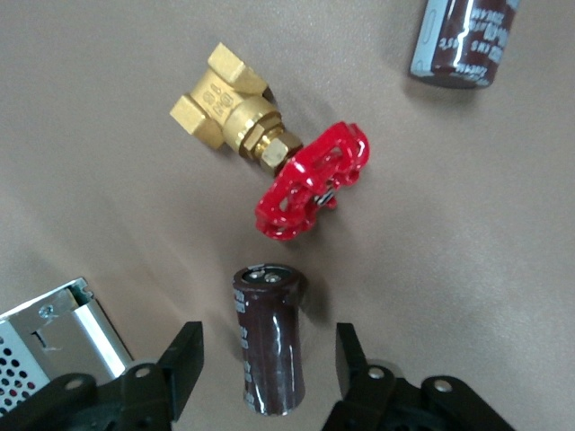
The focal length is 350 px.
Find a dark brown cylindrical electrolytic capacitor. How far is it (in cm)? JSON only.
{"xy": [266, 289], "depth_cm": 14.0}
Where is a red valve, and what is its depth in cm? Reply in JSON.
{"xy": [330, 163], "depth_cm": 11.5}
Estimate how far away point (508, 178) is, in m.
0.15
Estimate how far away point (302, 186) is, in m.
0.11
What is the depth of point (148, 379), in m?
0.11
